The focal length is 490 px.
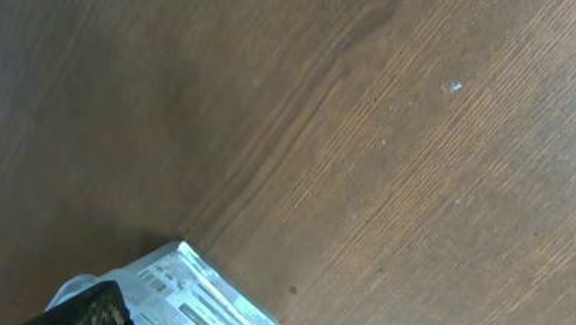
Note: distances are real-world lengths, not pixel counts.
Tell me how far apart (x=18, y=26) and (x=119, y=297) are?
14.43 inches

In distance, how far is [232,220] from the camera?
0.363 meters

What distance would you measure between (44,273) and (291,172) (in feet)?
0.779

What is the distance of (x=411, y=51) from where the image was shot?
29.1 cm

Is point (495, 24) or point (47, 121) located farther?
point (47, 121)

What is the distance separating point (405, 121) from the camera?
30.2 cm

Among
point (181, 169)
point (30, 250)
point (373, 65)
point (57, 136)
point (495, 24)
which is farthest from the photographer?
point (30, 250)

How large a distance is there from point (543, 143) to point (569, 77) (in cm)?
4.2

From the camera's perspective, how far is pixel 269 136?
338 millimetres

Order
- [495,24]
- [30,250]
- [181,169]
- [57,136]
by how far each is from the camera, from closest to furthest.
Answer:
1. [495,24]
2. [181,169]
3. [57,136]
4. [30,250]

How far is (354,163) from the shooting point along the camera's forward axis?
12.62 inches

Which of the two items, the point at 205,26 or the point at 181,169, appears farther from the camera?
the point at 181,169

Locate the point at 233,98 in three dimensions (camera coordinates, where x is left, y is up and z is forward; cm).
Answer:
(3.5, 4.4, 34.1)

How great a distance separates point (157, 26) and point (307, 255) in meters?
0.191

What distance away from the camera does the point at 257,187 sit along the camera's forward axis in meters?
0.350

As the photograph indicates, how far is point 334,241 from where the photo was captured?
338 millimetres

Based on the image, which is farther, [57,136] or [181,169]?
[57,136]

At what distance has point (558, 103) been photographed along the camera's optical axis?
0.267 meters

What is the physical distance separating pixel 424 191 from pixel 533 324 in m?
0.111

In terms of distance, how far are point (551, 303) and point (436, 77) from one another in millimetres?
161

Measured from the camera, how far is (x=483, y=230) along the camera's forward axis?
0.300m

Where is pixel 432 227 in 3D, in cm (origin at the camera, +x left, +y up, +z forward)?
(-9.5, -4.3, 31.1)

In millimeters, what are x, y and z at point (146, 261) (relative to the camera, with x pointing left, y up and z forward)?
(88, -62, 331)
